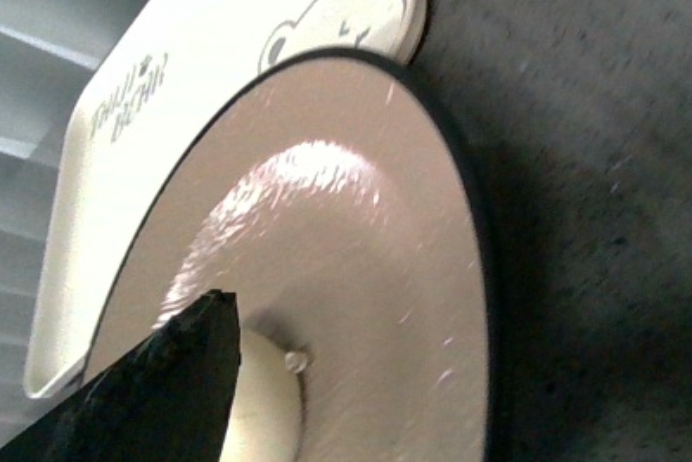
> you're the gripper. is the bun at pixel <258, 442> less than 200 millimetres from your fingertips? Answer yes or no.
yes
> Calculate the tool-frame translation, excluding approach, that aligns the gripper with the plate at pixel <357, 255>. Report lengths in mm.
left 35 millimetres / down 64 millimetres
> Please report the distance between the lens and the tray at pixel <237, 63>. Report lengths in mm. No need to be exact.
382 millimetres
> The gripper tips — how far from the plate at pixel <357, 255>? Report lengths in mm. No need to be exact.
119 millimetres
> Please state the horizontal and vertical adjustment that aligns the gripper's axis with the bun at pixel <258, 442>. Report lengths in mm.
left 61 millimetres / down 98 millimetres
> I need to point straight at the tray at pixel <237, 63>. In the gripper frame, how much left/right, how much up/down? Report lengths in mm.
left 124 millimetres / down 77 millimetres
